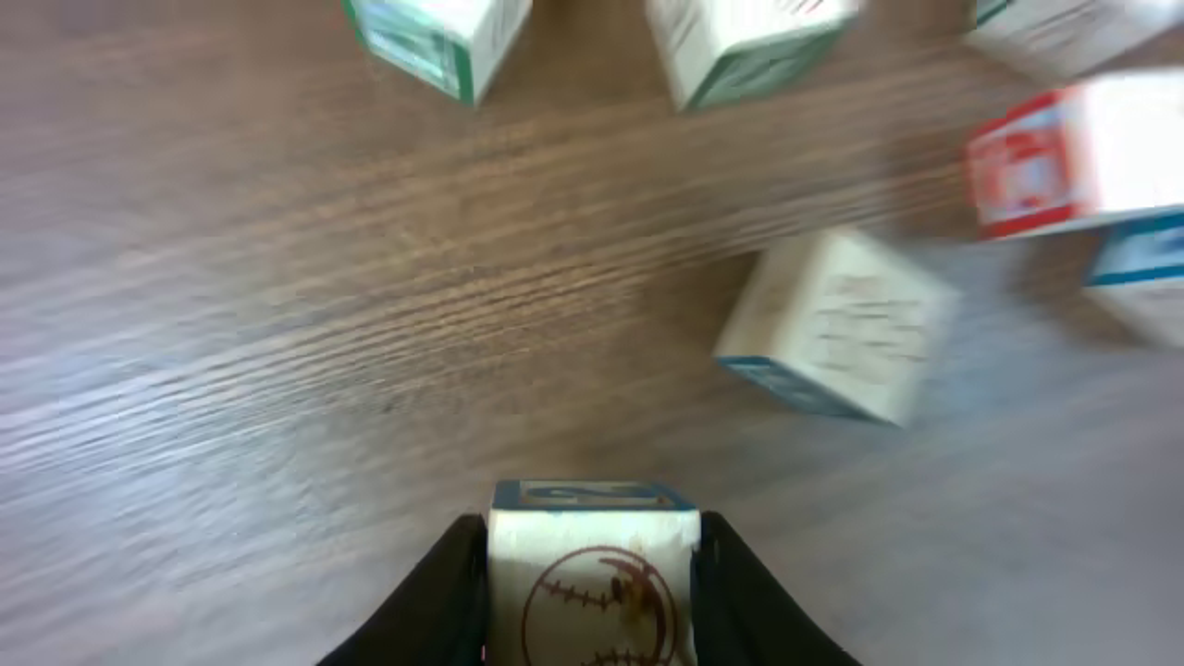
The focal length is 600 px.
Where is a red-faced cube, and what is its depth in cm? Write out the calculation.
Location: (1072, 158)
Edge pixels: (1069, 88), (1093, 217)
Size in the image = √((1093 - 1069)² + (217 - 88)²) = 131 px
True size ≈ 2.8 cm
Depth = focal length × true size / size in the image = 600 × 2.8 / 131 = 12.8 cm
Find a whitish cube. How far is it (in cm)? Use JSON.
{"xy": [592, 596], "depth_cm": 7.9}
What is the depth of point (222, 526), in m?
0.13
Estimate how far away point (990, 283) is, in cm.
15.6
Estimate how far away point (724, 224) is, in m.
0.15
